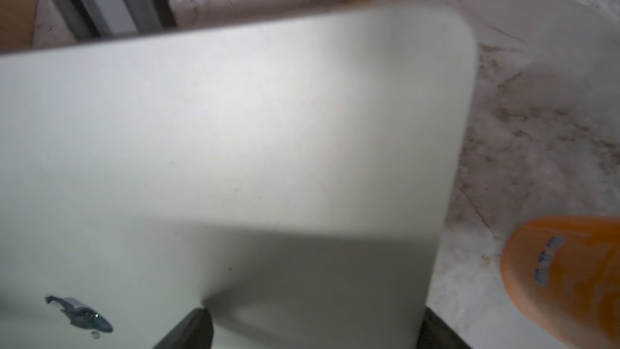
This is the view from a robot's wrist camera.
Relative to the end effector, the orange can falls on the right.
The scene depth at the orange can is 4 inches.
For the fingers to point right at the orange can, the wrist-cam view says move up.
